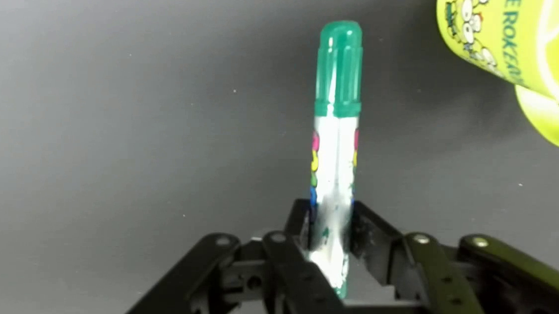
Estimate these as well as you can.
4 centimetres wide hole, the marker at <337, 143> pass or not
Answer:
Yes.
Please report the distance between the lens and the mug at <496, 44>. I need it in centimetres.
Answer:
16.1
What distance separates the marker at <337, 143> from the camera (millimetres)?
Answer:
148
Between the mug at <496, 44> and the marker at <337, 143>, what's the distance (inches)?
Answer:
3.4
